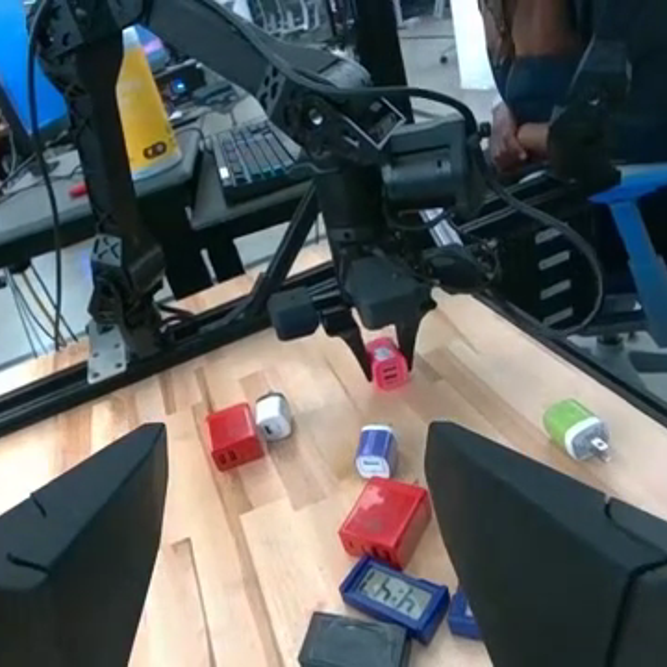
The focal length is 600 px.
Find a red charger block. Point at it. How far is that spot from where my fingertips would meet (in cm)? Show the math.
Where the fingertips would meet: pixel (301, 444), depth ~ 11.0 cm
Red charger block: pixel (382, 528), depth ~ 41.0 cm
Ahead = object depth - fingertip depth = 41.0 - 11.0 = 30.0 cm
Right of the fingertips ~ 8.3 cm
Down from the fingertips ~ 11.1 cm
Distance = sqrt(ahead**2 + right**2 + down**2) = sqrt(30.0**2 + 8.3**2 + 11.1**2) = 33.0 cm
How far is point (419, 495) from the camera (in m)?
0.424
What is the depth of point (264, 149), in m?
1.104
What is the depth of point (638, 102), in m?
0.890
